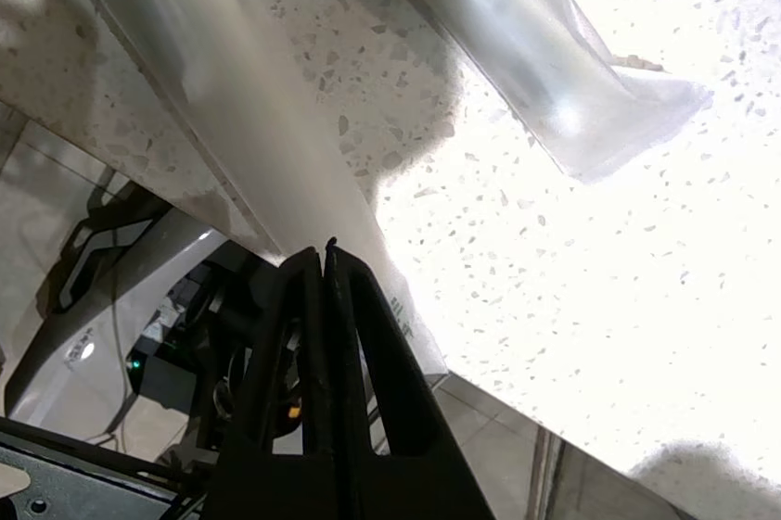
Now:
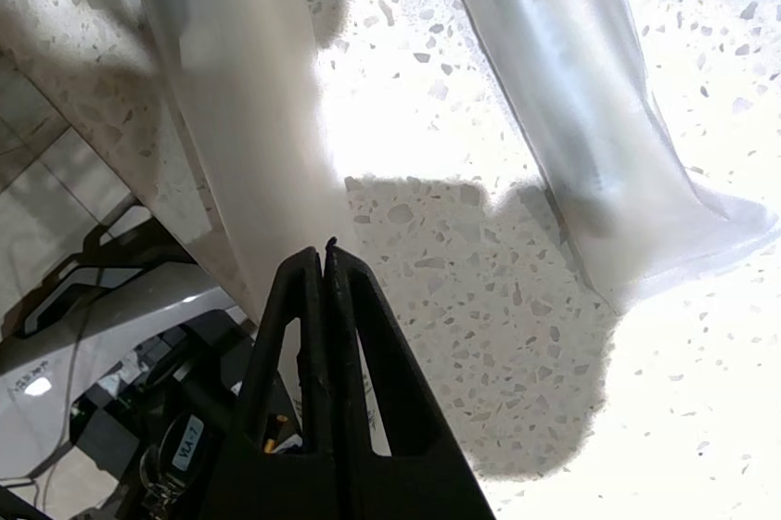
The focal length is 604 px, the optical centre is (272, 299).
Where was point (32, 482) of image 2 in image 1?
[112, 436]
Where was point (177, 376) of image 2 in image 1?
[213, 308]
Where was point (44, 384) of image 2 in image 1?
[94, 348]
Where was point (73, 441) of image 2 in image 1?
[136, 391]
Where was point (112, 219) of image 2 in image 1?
[107, 178]
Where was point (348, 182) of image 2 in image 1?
[342, 146]
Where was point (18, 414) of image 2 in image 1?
[80, 381]
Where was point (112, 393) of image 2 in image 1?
[158, 339]
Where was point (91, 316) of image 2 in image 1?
[118, 276]
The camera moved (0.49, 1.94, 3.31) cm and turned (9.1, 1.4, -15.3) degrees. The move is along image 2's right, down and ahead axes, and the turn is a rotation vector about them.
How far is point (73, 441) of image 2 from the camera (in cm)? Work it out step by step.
Match in image 1: (136, 391)
Lens distortion: small
With the camera's turn undone = (136, 391) rotated by (-9.1, -1.4, 15.3) degrees = (82, 449)
Disparity in x = 82 - 73 = 9 px, too small to triangulate
Depth ~ 97.4 cm
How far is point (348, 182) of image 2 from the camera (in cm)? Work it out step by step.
Match in image 1: (342, 146)
Lens distortion: small
With the camera's turn undone = (342, 146) rotated by (-9.1, -1.4, 15.3) degrees = (350, 265)
Disparity in y = 265 - 182 = 83 px
Pixels from centre = 265 - 299 = -34 px
Depth = (focal length * move down - pixels from centre * move ahead) / disparity = (604 * 1.94 - (-34) * 3.31) / 83 = (1171.76 - (-112.54)) / 83 = 1284.3 / 83 = 15.5 cm
